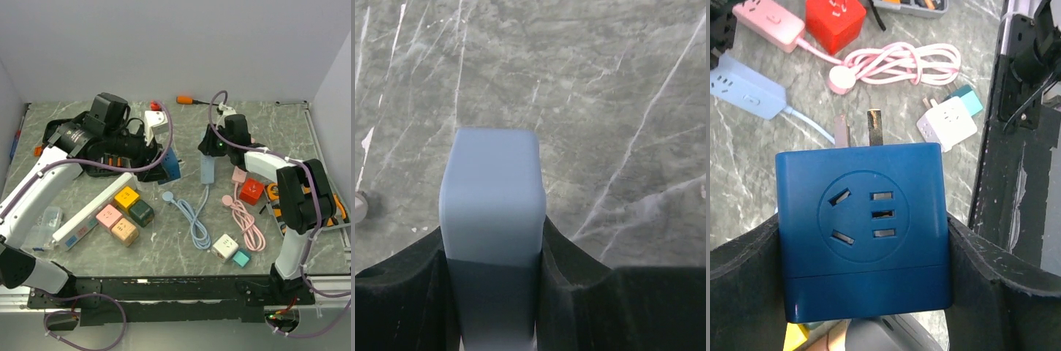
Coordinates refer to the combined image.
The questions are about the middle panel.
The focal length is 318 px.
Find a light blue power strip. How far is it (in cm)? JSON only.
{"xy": [492, 194], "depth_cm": 8.3}
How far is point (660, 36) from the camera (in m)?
0.20
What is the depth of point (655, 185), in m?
0.20
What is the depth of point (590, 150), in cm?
21.0
